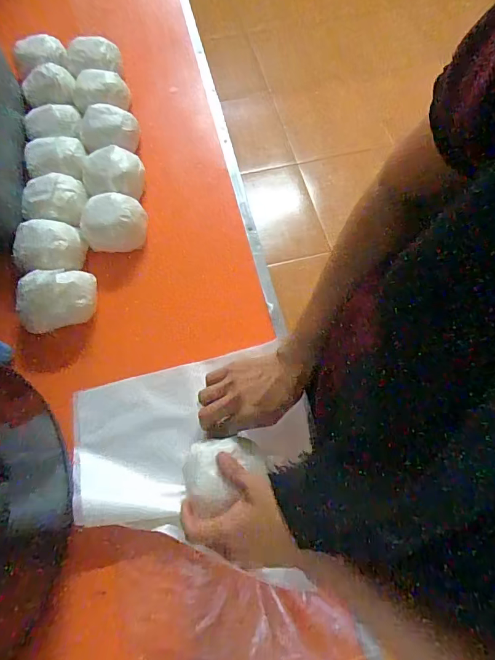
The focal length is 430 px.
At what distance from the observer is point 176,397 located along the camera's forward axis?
0.518 meters

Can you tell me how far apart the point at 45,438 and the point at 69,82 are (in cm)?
52.9

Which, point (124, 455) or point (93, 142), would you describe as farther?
point (93, 142)

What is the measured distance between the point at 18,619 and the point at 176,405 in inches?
9.61

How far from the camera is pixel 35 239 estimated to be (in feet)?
1.768

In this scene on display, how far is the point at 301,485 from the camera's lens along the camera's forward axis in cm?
39.9

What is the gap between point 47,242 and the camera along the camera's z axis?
53.9 cm

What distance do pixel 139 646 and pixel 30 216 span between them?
498 millimetres

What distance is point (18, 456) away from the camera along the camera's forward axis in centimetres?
47.4

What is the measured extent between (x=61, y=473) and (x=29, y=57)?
24.90 inches

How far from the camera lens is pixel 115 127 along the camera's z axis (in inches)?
23.64

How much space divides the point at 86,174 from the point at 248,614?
1.826 ft

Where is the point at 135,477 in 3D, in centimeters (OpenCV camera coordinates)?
(-12.3, 15.8, 48.8)

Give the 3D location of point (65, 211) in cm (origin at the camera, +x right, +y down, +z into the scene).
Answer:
(-24.4, -15.9, 55.3)

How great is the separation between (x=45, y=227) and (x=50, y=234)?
1.2 centimetres

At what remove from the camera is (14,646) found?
42.8 cm

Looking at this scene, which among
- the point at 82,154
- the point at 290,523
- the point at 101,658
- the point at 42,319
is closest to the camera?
the point at 290,523

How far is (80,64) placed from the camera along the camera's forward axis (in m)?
0.644

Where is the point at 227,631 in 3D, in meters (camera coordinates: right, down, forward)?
(-0.021, 0.296, 0.462)

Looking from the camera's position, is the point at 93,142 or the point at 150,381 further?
the point at 93,142

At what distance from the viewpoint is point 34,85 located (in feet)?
2.016

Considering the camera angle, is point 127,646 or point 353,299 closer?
point 353,299

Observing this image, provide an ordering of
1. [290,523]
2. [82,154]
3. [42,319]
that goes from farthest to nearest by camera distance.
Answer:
[82,154] > [42,319] > [290,523]
